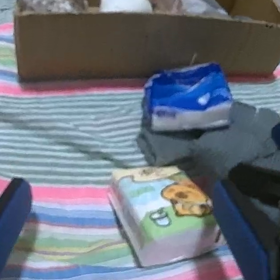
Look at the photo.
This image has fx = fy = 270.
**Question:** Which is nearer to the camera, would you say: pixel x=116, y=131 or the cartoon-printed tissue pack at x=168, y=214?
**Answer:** cartoon-printed tissue pack at x=168, y=214

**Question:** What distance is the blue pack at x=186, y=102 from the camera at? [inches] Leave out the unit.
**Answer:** 6.8

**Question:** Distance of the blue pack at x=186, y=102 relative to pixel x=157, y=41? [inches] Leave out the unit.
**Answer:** 2.2

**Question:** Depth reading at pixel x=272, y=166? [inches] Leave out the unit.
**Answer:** 6.8

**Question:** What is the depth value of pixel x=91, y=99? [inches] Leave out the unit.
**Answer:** 8.0

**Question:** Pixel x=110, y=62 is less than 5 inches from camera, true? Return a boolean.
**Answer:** False

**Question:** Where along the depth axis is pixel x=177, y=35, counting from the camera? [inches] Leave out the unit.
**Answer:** 7.5

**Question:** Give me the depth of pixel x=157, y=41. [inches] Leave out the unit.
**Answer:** 7.5

